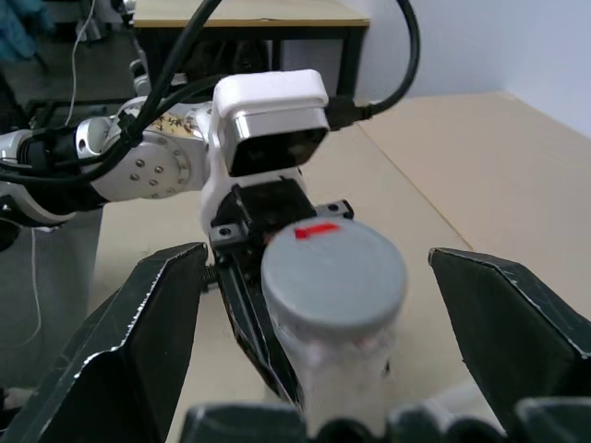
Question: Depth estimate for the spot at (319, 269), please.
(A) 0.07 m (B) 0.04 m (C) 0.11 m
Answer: (C) 0.11 m

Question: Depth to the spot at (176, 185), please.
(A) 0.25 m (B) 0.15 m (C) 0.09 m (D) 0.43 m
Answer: (A) 0.25 m

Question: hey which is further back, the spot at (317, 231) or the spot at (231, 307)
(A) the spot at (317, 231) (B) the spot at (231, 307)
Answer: (B) the spot at (231, 307)

